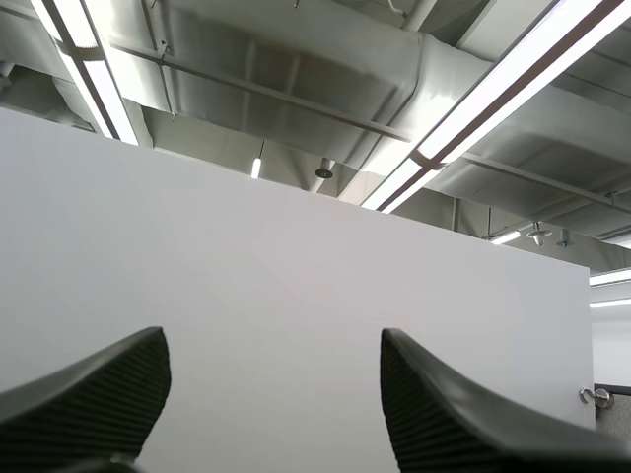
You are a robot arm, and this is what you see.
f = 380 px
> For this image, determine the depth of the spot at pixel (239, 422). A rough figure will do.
28 centimeters
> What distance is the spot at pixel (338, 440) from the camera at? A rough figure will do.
29 centimeters
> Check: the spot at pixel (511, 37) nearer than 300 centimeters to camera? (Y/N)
Y
